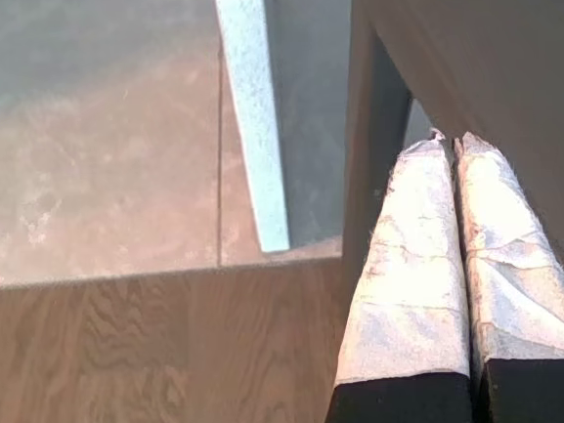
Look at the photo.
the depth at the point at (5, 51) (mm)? Approx. 1177 mm
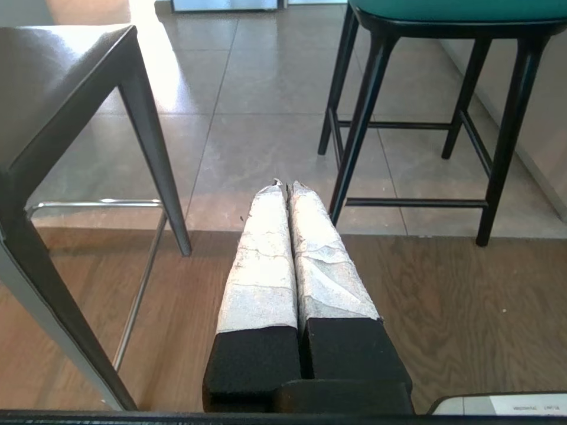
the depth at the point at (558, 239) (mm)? Approx. 1055 mm
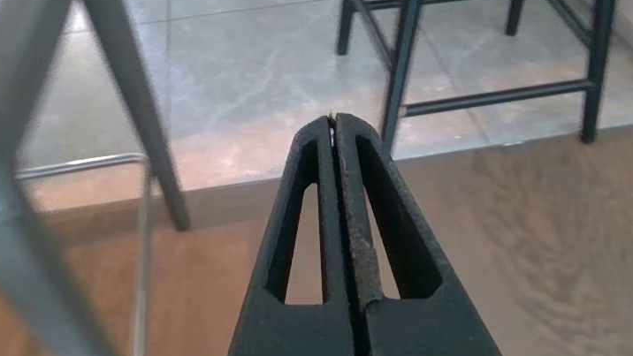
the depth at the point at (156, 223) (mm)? Approx. 999 mm
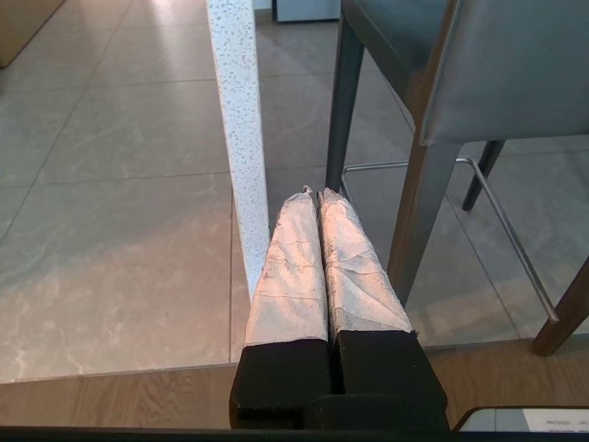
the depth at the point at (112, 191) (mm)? Approx. 1159 mm
